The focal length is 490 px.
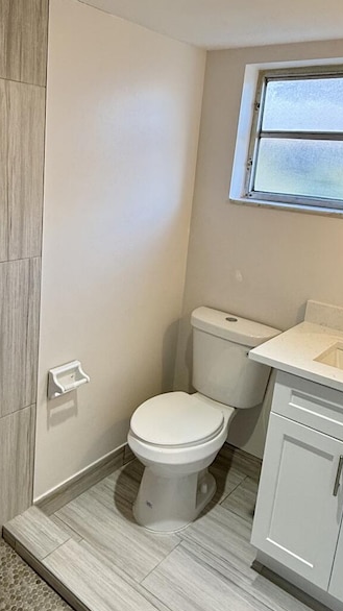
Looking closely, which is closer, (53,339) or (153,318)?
(53,339)

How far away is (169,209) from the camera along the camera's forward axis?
245 centimetres

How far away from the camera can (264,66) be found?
2.31 metres

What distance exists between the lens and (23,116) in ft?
5.15

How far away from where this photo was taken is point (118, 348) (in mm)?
2366

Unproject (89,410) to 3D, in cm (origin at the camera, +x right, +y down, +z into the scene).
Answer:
(-39, 48, 229)

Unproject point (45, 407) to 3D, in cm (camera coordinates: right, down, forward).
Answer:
(-53, 41, 203)

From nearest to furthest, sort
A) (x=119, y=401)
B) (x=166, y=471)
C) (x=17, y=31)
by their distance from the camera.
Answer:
(x=17, y=31), (x=166, y=471), (x=119, y=401)

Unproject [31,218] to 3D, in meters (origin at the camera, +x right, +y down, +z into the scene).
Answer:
(-0.52, -0.32, 1.72)

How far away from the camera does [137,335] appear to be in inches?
97.7

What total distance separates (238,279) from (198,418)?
73 cm

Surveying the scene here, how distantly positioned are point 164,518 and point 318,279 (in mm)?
1263

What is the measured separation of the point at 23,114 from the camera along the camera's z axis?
5.14ft

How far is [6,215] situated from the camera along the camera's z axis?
5.30 feet

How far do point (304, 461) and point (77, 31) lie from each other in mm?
1769

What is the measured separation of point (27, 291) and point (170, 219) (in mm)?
957

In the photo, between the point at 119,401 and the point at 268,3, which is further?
the point at 119,401

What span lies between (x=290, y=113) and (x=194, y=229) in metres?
0.75

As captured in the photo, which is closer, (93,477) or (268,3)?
(268,3)

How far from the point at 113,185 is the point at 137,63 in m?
0.53

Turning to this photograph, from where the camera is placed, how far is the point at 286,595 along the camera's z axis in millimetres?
2042

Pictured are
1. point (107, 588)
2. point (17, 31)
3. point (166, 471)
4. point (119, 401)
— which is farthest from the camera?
point (119, 401)

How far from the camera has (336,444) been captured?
1.79 metres
